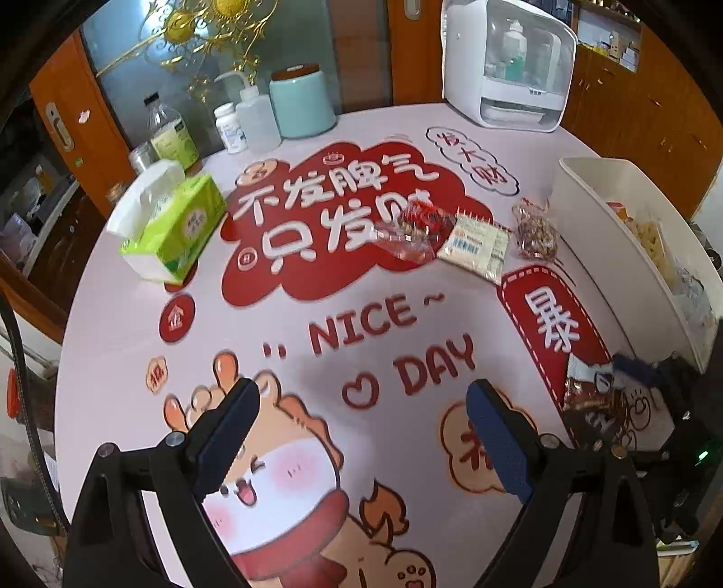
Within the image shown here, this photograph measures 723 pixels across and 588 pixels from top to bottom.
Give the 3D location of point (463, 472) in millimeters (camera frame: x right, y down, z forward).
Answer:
(78, 124, 172)

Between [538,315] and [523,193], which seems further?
[523,193]

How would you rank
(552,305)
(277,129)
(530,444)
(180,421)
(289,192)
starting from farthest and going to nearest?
1. (277,129)
2. (289,192)
3. (552,305)
4. (180,421)
5. (530,444)

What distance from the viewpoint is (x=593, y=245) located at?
0.727 feet

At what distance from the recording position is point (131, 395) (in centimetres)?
22.1

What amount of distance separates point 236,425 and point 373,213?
27.8cm

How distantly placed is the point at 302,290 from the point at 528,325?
0.22 m

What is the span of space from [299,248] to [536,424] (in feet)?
0.95

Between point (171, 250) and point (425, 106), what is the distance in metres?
0.57

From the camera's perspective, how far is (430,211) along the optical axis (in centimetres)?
26.3

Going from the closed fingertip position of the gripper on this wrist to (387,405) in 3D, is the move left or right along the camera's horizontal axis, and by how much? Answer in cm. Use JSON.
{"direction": "right", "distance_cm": 2.2}

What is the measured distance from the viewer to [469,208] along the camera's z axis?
30.7 centimetres

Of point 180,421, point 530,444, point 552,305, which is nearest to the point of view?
point 530,444

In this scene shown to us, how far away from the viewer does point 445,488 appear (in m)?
0.17

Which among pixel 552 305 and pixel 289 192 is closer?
pixel 552 305

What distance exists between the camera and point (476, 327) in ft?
0.76

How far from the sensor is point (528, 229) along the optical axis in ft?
0.84

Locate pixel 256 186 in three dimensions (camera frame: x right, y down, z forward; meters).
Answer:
(-0.155, -0.182, 0.372)

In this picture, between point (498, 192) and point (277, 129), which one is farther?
point (277, 129)

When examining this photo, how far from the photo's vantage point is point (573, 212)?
23.5 centimetres

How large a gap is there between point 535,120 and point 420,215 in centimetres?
46.6

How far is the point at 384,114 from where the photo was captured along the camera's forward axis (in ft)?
1.55

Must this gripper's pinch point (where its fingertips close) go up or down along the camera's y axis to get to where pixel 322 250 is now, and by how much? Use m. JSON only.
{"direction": "up", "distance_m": 0.094}

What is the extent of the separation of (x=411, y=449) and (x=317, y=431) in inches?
2.87

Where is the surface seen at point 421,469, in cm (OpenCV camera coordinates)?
(4.6, 12.0, 17.8)

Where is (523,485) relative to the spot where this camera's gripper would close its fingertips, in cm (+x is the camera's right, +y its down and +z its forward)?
(4.7, 1.6, -7.4)

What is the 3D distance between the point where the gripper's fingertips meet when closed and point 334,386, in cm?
9.3
